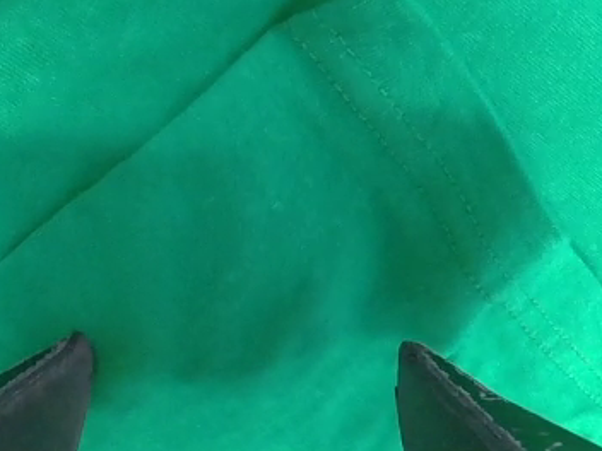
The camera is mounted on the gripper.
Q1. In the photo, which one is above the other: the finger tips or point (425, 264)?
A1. point (425, 264)

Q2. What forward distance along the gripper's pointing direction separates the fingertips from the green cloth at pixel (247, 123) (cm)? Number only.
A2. 2.9

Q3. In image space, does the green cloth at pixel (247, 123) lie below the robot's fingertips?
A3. no

